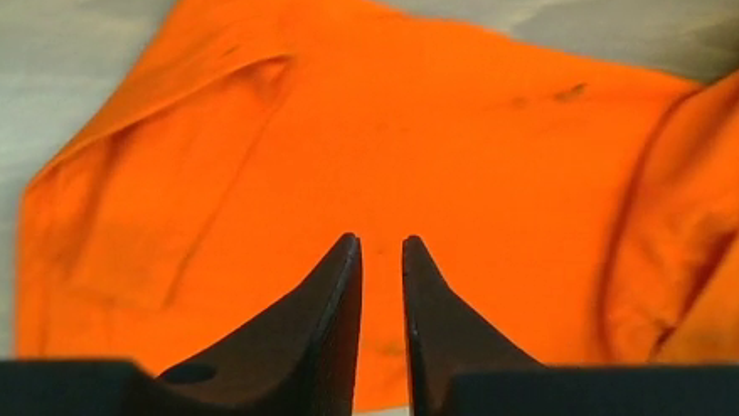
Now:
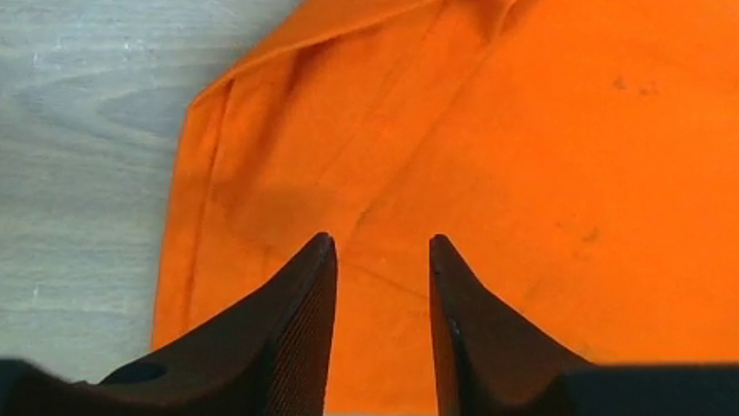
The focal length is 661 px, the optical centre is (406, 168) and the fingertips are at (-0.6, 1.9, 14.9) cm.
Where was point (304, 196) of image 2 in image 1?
[131, 252]
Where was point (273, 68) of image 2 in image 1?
[91, 152]
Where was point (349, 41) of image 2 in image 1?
[149, 124]
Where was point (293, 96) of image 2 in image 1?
[110, 174]
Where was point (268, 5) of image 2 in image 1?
[79, 106]
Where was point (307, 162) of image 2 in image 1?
[130, 224]
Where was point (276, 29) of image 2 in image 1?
[89, 122]
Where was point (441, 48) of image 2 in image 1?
[225, 119]
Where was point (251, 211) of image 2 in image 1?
[89, 271]
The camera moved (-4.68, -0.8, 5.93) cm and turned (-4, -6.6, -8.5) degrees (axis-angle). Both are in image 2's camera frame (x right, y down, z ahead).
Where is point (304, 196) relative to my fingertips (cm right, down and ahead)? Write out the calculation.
Match in image 1: (131, 252)
Lens distortion: small
Without the rotation = (131, 252) rotated by (4, 6.6, 8.5) degrees = (212, 169)
Parallax in x = 212 - 304 = -92 px
Pixels from centre = 212 - 406 = -194 px
Depth = (focal length * move right - pixels from centre * move ahead) / parallax = (661 * (-4.68) - (-194) * 5.93) / (-92) = (-3093.48 - (-1150.42)) / (-92) = -1943.06 / (-92) = 21.1 cm
Right of the camera = (x - centre x) * depth / focal length = (304 - 406) * 21.1 / 661 = -3.3 cm
Down from the camera = (y - centre y) * depth / focal length = (196 - 168) * 21.1 / 661 = 0.9 cm
From the fingertips = (right, down, depth) - fingertips = (-3.3, 0.9, 21.1) - (-0.6, 1.9, 14.9) = (-2.7, -1.0, 6.2) cm
Is that point where the fingertips would close? no
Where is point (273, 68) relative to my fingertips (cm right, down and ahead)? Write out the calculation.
Match in image 1: (91, 152)
Lens distortion: small
Without the rotation = (91, 152) rotated by (4, 6.6, 8.5) degrees = (187, 68)
Parallax in x = 187 - 273 = -86 px
Pixels from centre = 187 - 406 = -219 px
Depth = (focal length * move right - pixels from centre * move ahead) / parallax = (661 * (-4.68) - (-219) * 5.93) / (-86) = (-3093.48 - (-1298.67)) / (-86) = -1794.81 / (-86) = 20.9 cm
Right of the camera = (x - centre x) * depth / focal length = (273 - 406) * 20.9 / 661 = -4.2 cm
Down from the camera = (y - centre y) * depth / focal length = (68 - 168) * 20.9 / 661 = -3.2 cm
From the fingertips = (right, down, depth) - fingertips = (-4.2, -3.2, 20.9) - (-0.6, 1.9, 14.9) = (-3.6, -5.1, 6.0) cm
Is that point where the fingertips would close? no
